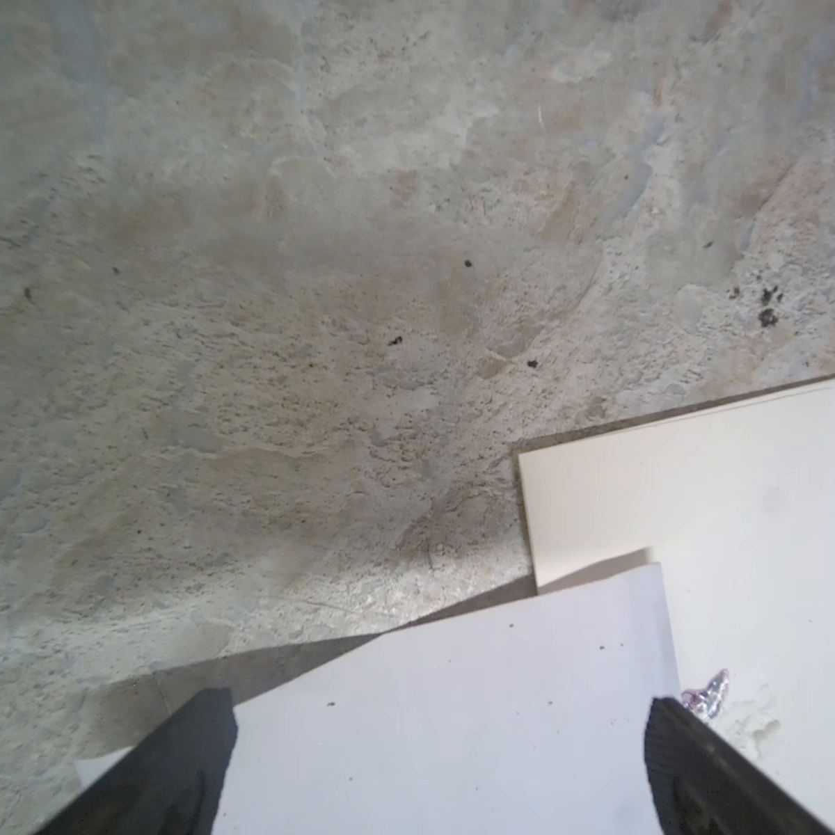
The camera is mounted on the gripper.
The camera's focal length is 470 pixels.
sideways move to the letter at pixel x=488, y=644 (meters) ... right: 0.016
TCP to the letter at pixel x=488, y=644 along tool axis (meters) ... 0.038
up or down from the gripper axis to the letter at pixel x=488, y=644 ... down
